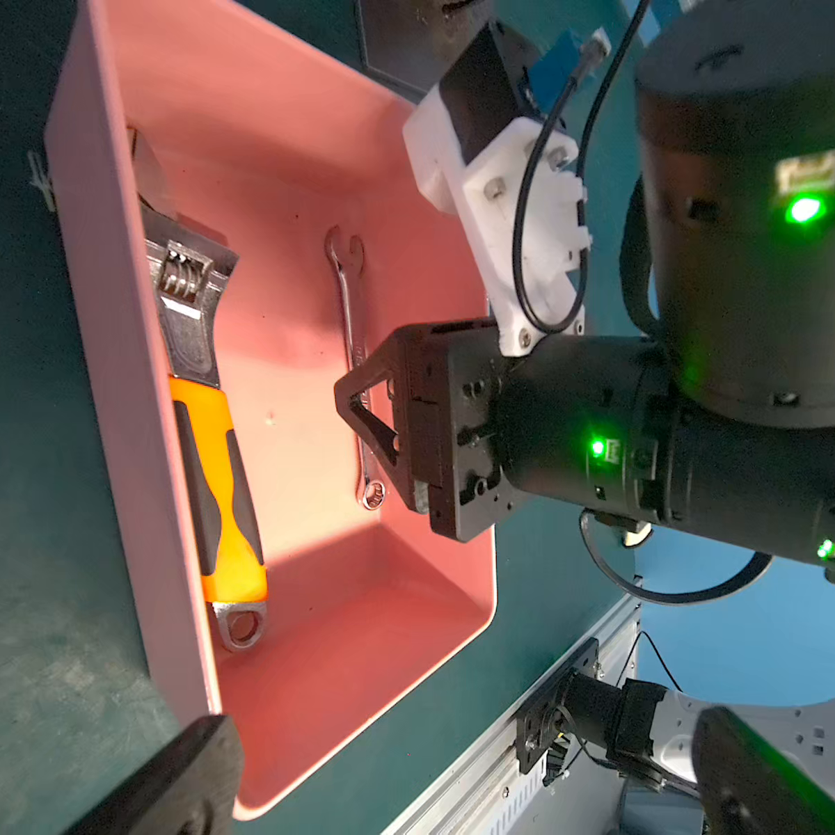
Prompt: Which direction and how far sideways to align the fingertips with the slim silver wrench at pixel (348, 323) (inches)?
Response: 2.7 inches to the left.

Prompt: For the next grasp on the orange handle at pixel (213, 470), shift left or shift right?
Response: Left.

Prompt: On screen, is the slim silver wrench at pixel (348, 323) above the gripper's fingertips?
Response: Yes.

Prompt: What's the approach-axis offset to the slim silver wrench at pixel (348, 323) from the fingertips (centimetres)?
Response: About 19.5 centimetres.

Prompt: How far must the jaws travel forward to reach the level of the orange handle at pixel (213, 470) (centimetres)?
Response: About 10.7 centimetres.

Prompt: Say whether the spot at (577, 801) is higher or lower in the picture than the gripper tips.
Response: Lower.

